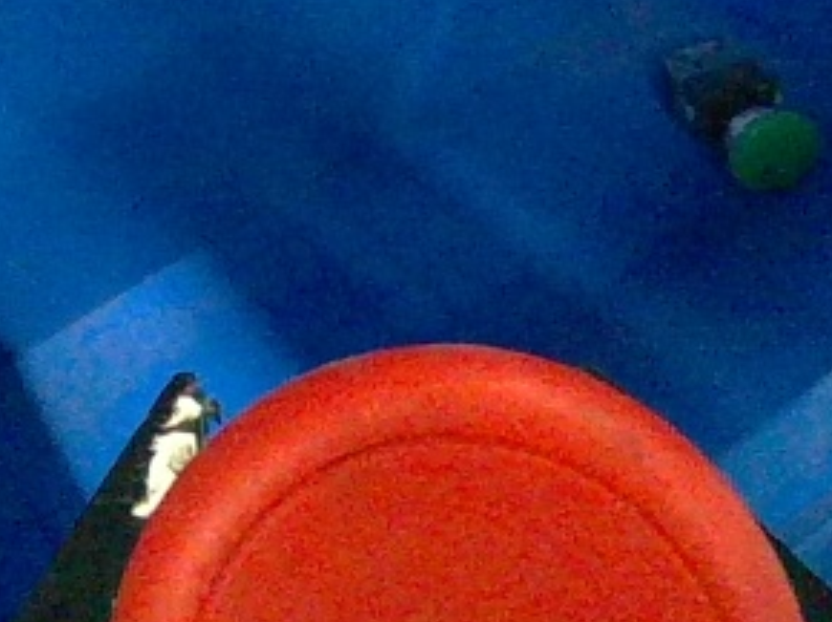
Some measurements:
The green button width? -> 0.038 m, roughly.
Give me the range from the camera to the green button. -> It's roughly 0.469 m from the lens.
